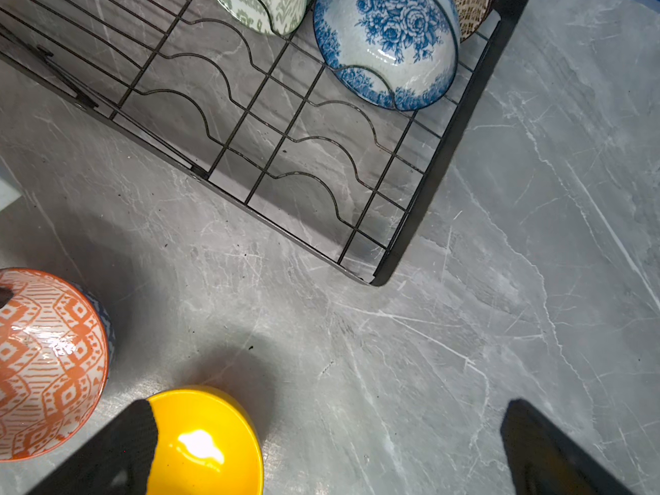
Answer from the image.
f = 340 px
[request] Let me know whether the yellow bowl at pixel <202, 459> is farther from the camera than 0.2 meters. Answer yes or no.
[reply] yes
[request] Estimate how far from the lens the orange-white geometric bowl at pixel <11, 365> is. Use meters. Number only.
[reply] 0.262
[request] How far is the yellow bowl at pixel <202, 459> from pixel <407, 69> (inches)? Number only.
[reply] 13.7
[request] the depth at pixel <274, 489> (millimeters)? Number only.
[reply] 299
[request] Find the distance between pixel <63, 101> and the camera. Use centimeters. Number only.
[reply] 29.4
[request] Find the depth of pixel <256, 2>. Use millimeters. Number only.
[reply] 296
